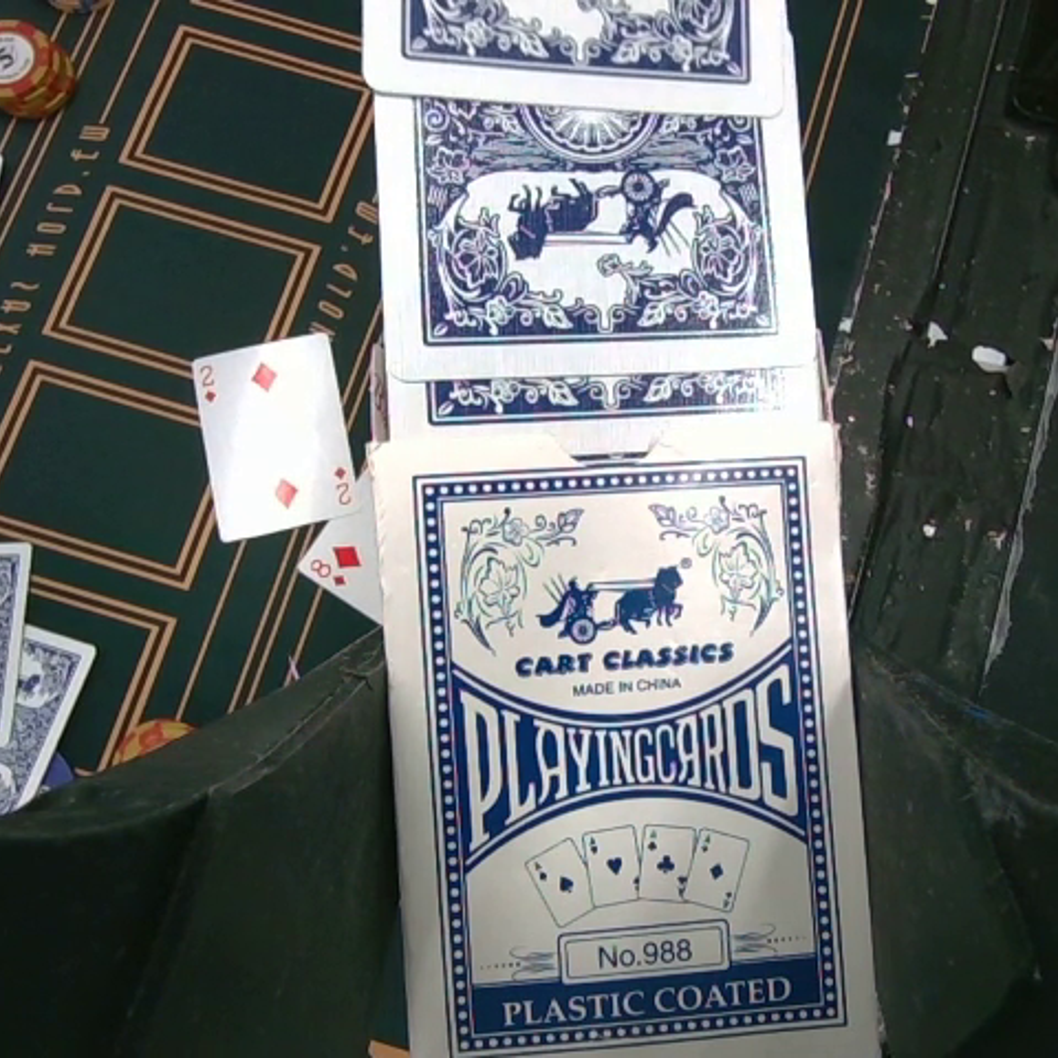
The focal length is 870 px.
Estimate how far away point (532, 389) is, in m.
0.12
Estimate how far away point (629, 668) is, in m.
0.12
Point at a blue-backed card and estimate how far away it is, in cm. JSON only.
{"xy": [688, 56], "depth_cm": 13.1}
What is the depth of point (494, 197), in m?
0.13
